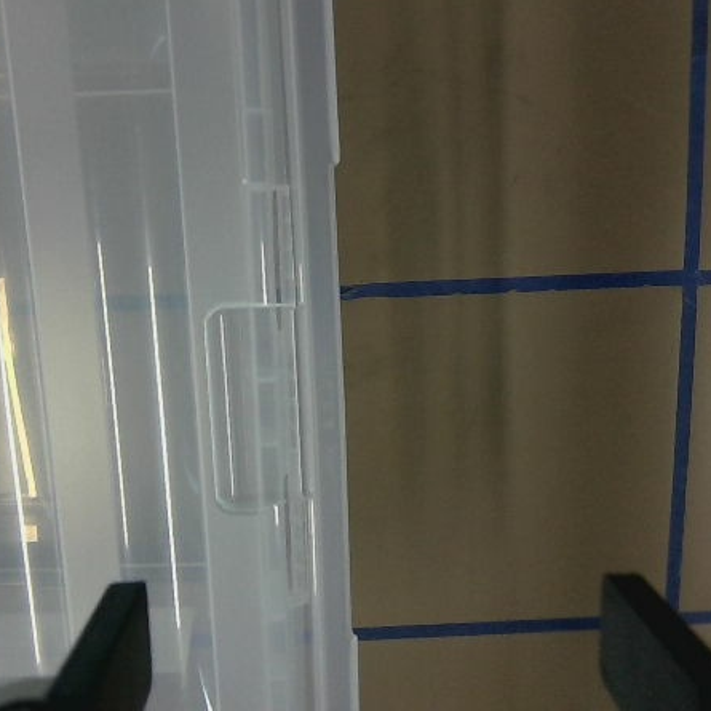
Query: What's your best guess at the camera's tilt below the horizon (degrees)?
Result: 77
